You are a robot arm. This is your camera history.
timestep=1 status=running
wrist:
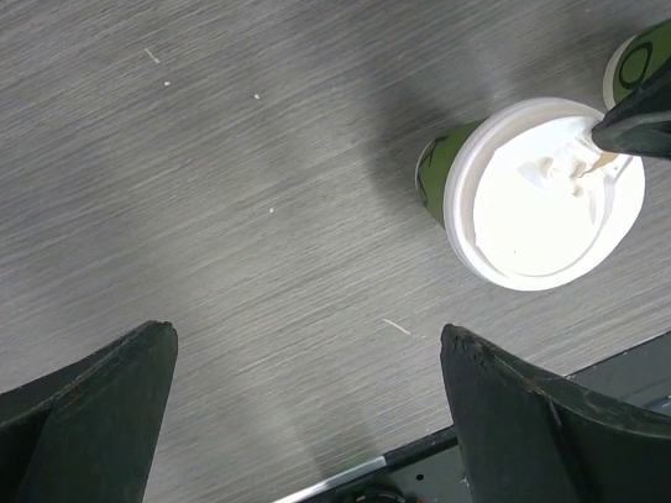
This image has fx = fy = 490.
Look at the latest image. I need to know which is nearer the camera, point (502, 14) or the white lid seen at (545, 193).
The white lid seen at (545, 193)
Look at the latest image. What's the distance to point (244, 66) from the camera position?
11.9 inches
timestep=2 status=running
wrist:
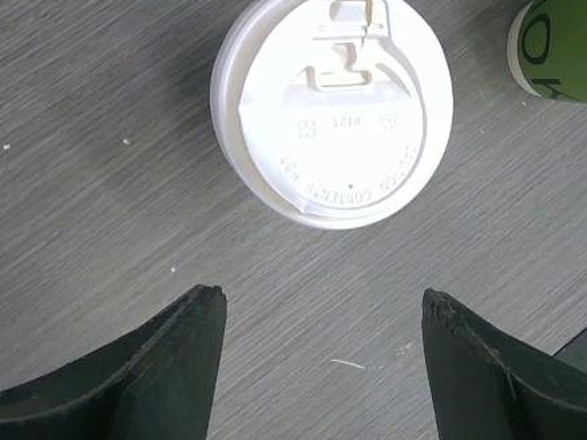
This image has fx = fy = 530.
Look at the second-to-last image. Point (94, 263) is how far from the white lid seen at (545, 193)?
11.0 inches
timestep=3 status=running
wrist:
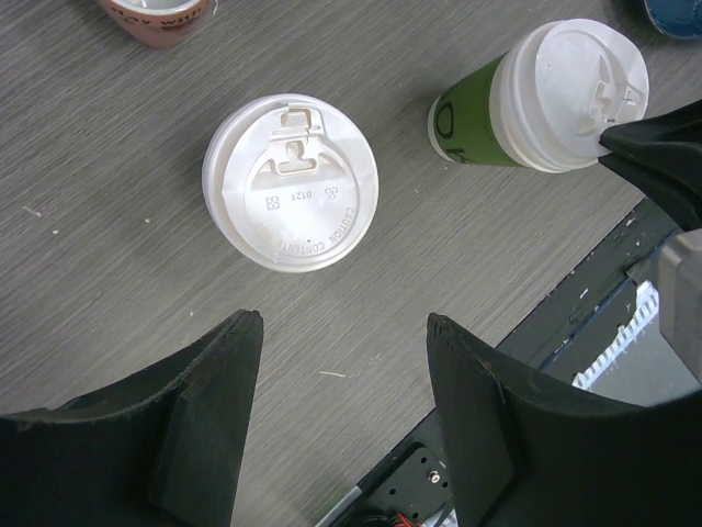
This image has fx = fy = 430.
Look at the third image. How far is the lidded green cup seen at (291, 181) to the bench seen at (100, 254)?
6.5 inches
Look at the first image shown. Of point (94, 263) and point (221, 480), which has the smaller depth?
Point (94, 263)
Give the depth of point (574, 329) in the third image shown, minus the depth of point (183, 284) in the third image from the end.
4.7 inches
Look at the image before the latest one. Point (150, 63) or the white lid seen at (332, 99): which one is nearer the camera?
The white lid seen at (332, 99)
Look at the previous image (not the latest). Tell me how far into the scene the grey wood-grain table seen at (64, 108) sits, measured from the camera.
10.7 inches
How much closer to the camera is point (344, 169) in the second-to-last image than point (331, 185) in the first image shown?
5.5 inches
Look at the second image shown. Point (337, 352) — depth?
13.0 inches
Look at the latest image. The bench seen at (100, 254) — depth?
11.4 inches
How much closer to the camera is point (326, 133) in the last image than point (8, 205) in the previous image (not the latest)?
2.5 inches
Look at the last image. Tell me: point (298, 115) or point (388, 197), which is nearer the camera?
Point (298, 115)
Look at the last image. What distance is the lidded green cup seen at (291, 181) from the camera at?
8.3 inches
